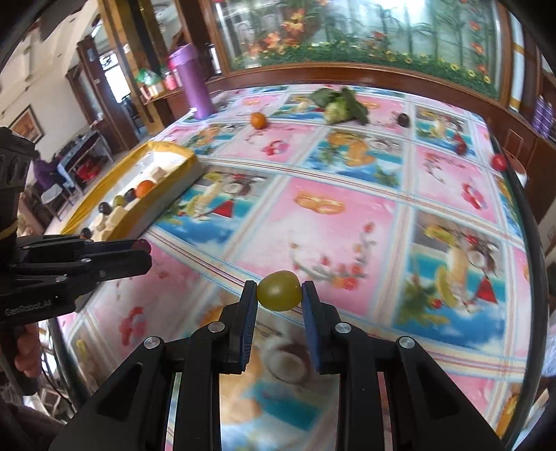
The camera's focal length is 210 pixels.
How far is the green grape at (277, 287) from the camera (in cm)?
11.6
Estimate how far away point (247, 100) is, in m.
0.49
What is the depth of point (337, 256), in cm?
17.6
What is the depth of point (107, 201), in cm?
31.9
